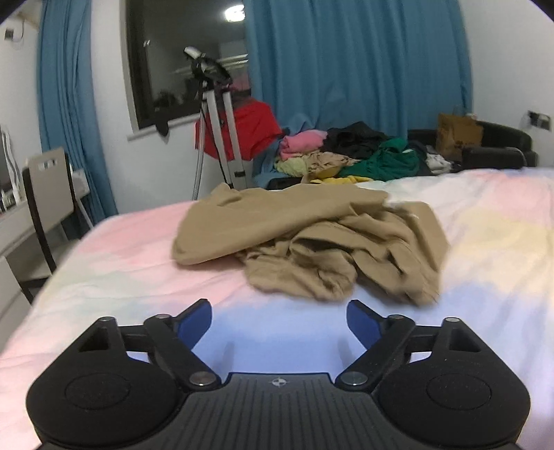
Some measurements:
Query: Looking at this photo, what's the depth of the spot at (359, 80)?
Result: 1.3 m
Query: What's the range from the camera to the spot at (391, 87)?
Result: 1.3 m
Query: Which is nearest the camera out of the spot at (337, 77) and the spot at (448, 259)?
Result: the spot at (448, 259)
